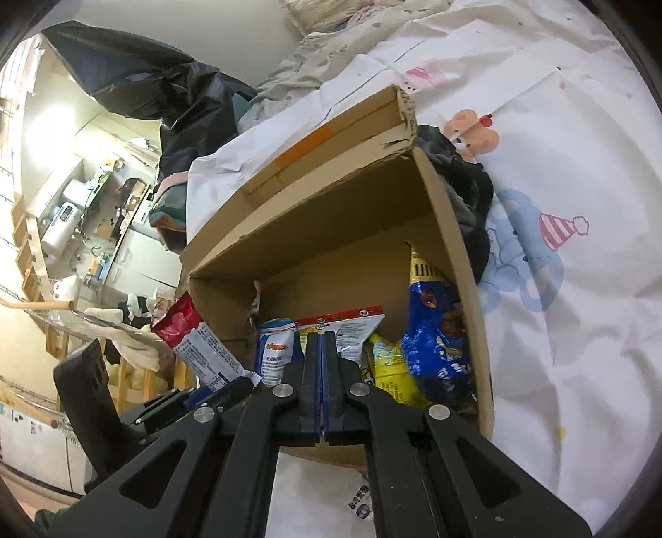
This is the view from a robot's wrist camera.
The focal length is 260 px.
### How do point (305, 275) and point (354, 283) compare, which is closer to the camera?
Point (354, 283) is nearer.

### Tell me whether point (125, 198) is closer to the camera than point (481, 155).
no

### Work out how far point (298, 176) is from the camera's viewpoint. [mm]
It's roughly 348 millimetres from the lens.

